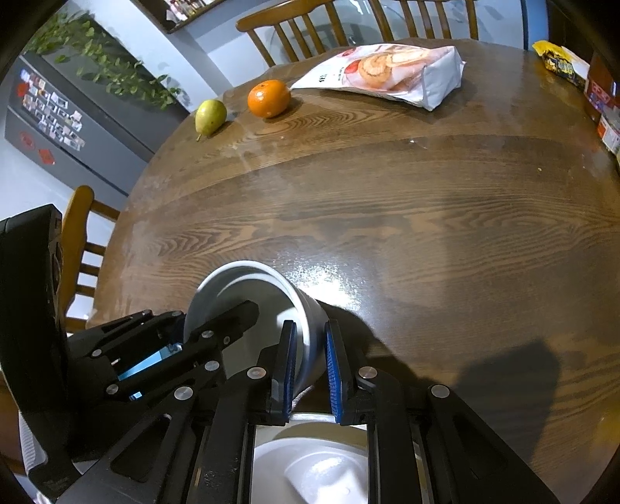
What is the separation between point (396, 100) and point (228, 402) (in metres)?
0.30

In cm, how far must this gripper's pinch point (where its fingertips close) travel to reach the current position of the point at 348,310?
4.4

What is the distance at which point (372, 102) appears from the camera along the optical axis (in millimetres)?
230

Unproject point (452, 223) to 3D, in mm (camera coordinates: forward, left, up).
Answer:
(153, -107, 31)

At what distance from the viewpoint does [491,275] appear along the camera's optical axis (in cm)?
12.9

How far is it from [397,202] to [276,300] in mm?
120

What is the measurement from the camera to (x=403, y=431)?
50 mm

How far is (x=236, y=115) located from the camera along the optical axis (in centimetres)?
34.7

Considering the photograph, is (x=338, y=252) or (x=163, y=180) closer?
(x=338, y=252)

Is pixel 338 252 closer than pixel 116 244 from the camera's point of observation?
Yes

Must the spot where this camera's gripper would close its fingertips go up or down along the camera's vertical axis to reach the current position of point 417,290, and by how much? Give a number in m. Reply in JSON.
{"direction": "up", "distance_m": 0.020}

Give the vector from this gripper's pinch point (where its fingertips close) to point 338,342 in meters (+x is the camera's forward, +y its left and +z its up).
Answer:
(-0.030, -0.012, 0.003)

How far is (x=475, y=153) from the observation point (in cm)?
16.1

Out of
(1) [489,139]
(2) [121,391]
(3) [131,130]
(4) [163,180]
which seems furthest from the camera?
(3) [131,130]

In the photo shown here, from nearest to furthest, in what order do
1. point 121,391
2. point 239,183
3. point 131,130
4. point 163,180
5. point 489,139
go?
point 121,391, point 489,139, point 239,183, point 163,180, point 131,130

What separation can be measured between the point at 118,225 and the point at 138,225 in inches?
5.60

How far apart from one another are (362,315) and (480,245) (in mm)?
101

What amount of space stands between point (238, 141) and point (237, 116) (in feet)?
0.30

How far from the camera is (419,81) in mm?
156

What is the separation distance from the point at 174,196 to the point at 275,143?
7.18 inches

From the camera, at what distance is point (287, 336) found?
0.10m

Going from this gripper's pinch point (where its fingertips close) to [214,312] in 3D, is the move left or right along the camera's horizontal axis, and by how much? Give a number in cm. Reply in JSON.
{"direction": "left", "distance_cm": 6.2}

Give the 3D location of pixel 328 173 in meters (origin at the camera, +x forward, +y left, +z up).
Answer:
(0.213, -0.020, 0.086)

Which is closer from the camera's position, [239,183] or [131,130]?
[239,183]

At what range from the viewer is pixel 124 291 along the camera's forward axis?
299 mm

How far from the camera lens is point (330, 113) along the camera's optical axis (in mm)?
249

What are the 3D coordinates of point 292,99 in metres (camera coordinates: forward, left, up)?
(0.296, 0.023, 0.250)
